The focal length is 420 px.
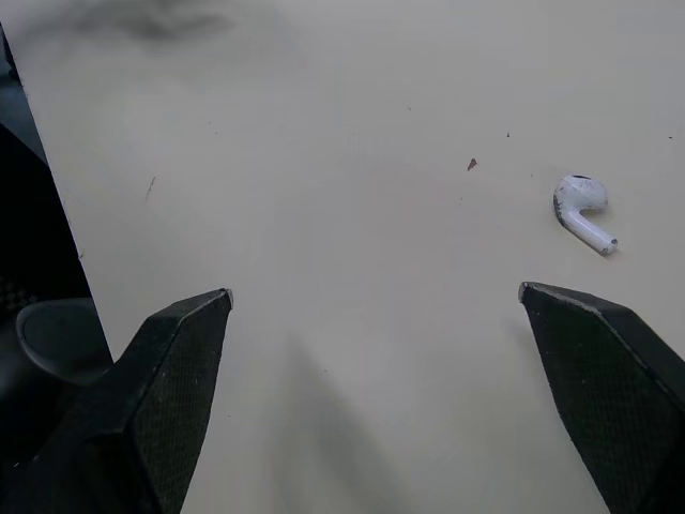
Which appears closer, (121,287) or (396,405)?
(396,405)

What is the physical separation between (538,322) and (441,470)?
1.84 inches

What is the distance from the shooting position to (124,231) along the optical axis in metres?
0.189

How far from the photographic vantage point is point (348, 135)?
0.192 m

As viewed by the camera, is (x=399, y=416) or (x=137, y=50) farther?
(x=137, y=50)

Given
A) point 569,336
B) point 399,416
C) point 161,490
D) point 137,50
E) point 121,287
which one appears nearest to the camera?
point 161,490

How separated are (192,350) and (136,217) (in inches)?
5.44

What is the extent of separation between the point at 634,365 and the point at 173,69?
274mm

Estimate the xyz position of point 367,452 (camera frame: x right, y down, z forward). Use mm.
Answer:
(7, 55, 118)

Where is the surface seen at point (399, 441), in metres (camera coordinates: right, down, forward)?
(0.016, 0.051, 0.117)

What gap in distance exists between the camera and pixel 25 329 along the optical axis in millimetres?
299

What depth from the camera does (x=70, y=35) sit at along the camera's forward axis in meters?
0.300

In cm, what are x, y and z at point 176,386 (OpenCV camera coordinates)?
(-2.8, 2.1, 6.9)

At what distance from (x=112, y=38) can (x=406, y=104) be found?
227 mm

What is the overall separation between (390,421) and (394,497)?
20 millimetres

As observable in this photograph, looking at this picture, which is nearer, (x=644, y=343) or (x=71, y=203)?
(x=644, y=343)

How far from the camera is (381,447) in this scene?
11.8 centimetres

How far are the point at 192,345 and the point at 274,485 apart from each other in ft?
0.208

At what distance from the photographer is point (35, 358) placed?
0.291 metres

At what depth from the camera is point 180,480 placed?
69 millimetres

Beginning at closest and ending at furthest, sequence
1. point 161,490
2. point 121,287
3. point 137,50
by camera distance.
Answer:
point 161,490
point 121,287
point 137,50

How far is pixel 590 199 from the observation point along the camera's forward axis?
0.148 m

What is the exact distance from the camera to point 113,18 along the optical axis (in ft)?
0.988
